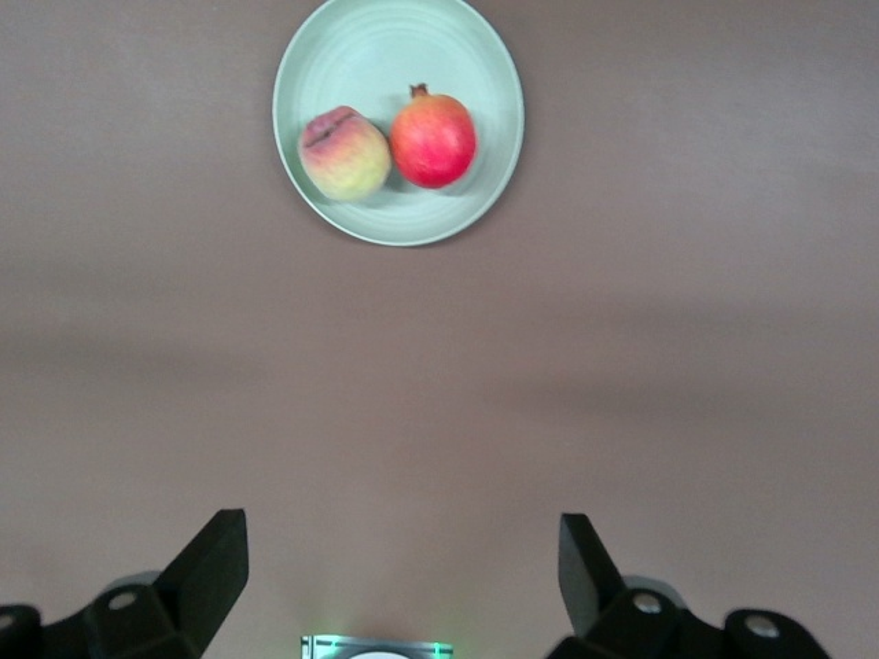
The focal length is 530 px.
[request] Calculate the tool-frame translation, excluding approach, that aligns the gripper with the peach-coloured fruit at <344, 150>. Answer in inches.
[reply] Left: 2.7 in / up: 6.9 in.
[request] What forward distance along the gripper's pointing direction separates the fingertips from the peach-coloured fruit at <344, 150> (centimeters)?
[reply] 29.4 cm.
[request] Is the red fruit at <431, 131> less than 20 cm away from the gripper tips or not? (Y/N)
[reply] N.
